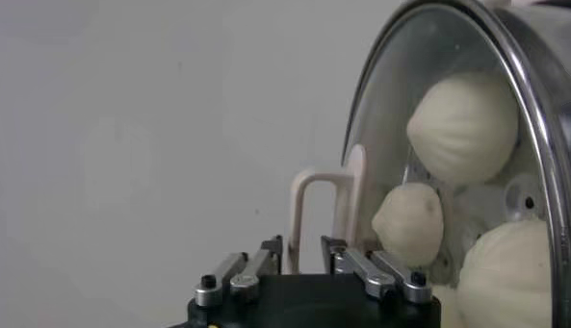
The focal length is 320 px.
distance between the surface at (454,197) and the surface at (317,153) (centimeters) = 27.6
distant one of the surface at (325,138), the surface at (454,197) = surface at (325,138)
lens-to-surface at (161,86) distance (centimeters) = 49.2
